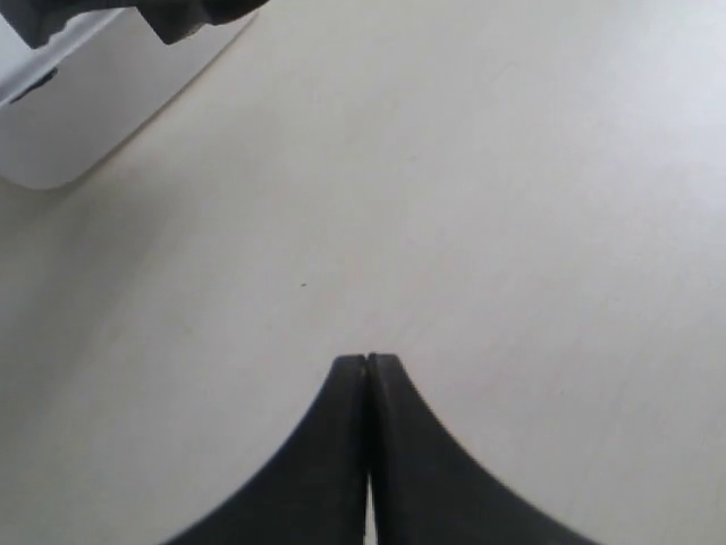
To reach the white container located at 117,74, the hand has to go left.
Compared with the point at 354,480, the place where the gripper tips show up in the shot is higher.
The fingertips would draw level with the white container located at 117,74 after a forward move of 6.6 in.
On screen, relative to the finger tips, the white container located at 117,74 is higher.
